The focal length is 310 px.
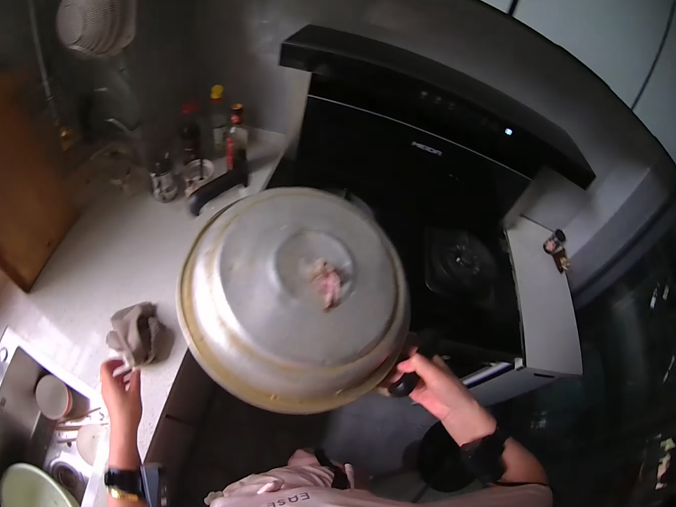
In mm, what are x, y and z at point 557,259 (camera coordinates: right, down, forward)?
(934, 31, 1068)

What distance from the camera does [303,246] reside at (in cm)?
36.0

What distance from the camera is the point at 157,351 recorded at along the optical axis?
1.795ft

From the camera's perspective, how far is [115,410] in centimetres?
30.8

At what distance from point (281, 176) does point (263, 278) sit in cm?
72.0

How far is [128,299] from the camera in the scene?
613 millimetres

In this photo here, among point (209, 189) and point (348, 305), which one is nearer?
point (348, 305)

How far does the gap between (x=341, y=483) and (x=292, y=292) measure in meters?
0.34

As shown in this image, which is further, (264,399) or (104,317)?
(104,317)

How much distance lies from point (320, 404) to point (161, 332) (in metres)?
0.41

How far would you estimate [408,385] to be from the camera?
1.142 ft

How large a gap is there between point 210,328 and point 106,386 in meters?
0.23

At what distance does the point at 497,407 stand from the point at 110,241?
7.502ft

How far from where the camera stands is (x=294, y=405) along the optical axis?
337 millimetres

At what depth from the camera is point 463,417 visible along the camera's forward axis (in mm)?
320

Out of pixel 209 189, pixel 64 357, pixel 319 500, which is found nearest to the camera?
pixel 319 500

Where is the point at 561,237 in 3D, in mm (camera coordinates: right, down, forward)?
(953, -62, 1058)

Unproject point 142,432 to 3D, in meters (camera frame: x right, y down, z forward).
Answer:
(-0.383, 0.372, 0.460)

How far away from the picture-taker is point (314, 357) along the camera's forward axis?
0.31m

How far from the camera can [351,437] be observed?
3.963ft

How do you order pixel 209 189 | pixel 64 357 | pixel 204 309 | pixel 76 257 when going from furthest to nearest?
pixel 76 257 > pixel 64 357 > pixel 209 189 > pixel 204 309

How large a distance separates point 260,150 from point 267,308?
858 mm

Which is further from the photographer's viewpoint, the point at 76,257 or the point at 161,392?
the point at 76,257
